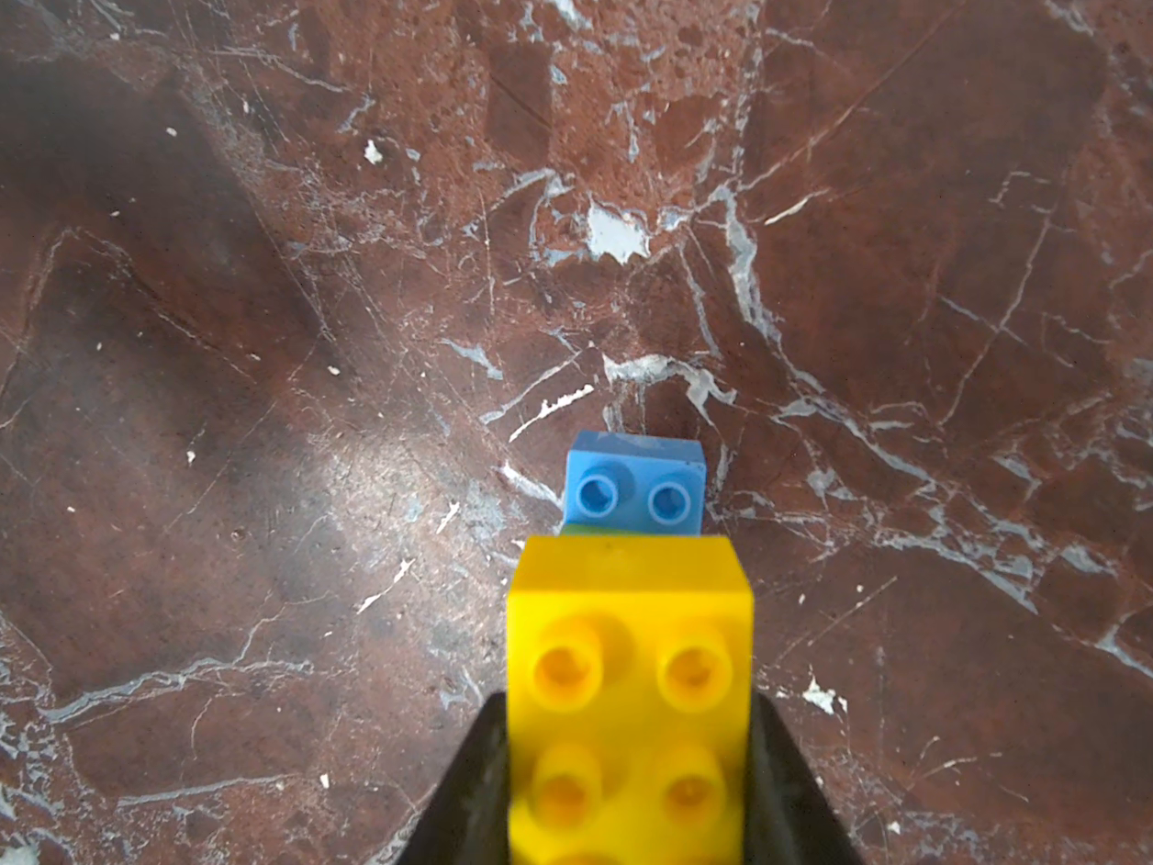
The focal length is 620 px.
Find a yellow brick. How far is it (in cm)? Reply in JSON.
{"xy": [627, 612], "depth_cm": 8.0}
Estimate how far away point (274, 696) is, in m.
0.220
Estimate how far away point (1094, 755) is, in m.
0.204
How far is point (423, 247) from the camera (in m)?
0.195
